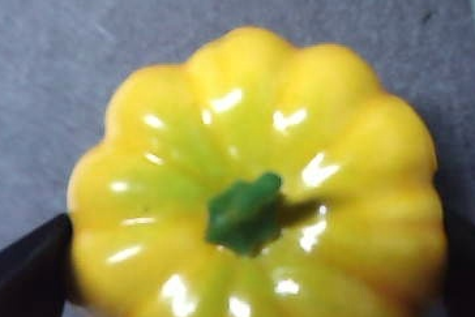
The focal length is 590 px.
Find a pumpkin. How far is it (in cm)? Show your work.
Pixel: (347, 158)
Endpoints: (71, 216), (443, 216)
Size in the image = 443 - 71 = 372 px
Actual size ≈ 7.2 cm
Depth = focal length · actual size / size in the image = 590 · 7.2 / 372 = 11.4 cm
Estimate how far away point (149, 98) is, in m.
0.117
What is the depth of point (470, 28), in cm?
17.6
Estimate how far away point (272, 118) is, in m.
0.114
